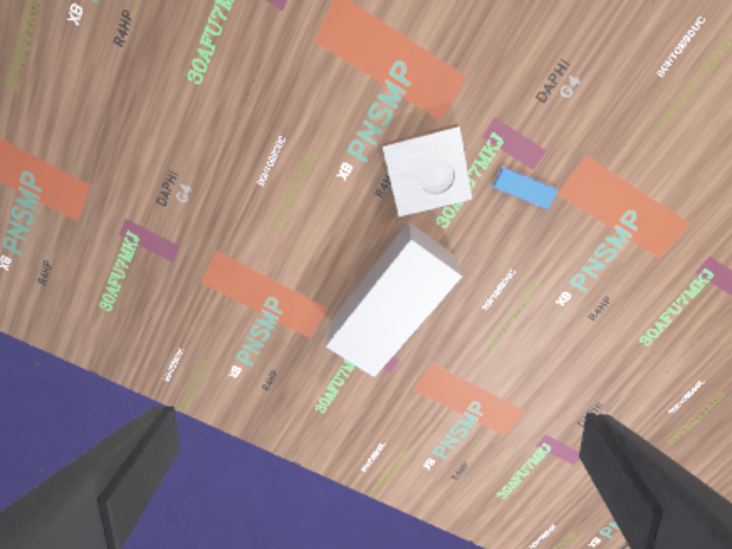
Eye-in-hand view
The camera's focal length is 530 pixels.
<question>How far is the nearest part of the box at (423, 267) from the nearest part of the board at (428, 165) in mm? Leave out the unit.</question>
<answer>10</answer>
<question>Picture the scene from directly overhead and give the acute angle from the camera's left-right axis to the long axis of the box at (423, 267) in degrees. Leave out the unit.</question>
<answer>54</answer>
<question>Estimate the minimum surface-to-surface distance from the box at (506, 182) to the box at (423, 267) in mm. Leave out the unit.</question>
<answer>66</answer>
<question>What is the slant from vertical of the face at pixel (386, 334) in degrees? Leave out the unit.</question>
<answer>90</answer>
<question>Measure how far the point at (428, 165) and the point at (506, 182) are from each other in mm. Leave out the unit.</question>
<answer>66</answer>
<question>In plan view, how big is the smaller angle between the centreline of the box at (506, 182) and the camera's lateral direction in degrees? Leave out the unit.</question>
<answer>21</answer>
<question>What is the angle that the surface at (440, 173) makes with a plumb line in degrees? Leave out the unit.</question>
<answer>89</answer>
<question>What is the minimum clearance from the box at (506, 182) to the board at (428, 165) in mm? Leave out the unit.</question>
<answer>20</answer>
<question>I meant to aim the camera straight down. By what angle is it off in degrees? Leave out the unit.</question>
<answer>22</answer>
